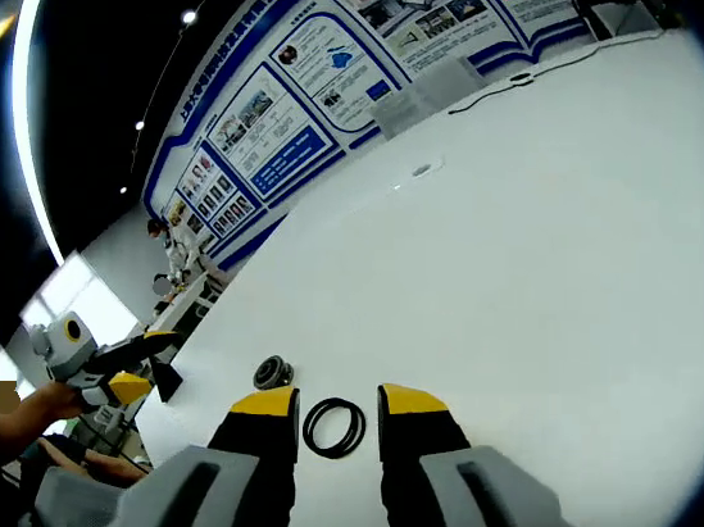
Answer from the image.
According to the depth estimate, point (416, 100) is 34.5in from the camera.
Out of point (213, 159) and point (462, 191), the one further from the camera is point (213, 159).
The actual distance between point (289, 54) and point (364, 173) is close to 71.0in.
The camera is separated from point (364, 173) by 30.5in.
